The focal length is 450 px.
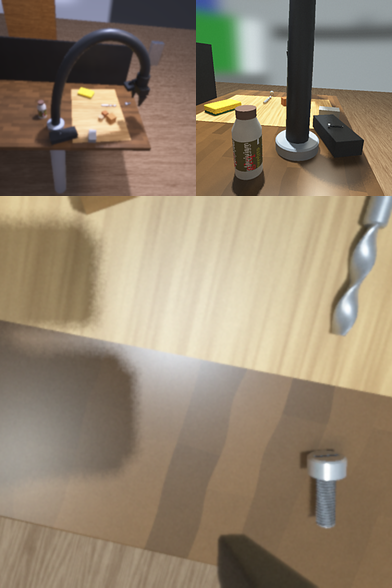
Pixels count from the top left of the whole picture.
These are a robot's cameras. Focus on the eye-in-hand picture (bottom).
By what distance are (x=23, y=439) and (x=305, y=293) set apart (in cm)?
16.2

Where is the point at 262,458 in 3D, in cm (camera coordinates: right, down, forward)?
(3.5, 3.6, 24.9)

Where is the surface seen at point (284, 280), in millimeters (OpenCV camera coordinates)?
(43, -55, 230)

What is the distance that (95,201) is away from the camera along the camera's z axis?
18.7 centimetres

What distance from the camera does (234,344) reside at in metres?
0.233

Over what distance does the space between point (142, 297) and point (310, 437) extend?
117mm

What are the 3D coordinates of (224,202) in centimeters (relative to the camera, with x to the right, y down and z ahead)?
(1.3, -9.1, 21.8)

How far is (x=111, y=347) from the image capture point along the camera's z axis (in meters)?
0.224

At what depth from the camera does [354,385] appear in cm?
24.8

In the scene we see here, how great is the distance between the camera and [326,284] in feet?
0.769

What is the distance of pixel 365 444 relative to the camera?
0.844 feet

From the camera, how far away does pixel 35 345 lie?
21.7 centimetres

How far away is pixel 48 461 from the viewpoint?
23.0 cm

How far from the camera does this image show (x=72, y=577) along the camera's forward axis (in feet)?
3.473
